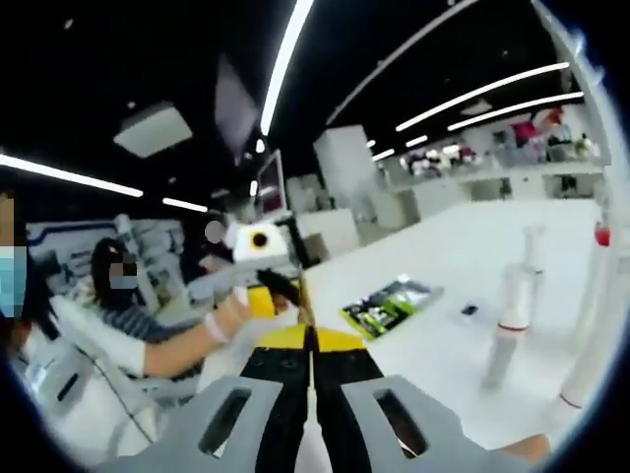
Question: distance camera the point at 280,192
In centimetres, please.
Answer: The depth of the point at 280,192 is 76.1 centimetres.

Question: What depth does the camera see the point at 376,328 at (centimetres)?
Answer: The camera sees the point at 376,328 at a depth of 27.6 centimetres.

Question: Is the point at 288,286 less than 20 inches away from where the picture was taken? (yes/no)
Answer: yes

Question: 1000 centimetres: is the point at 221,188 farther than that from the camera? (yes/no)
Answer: no

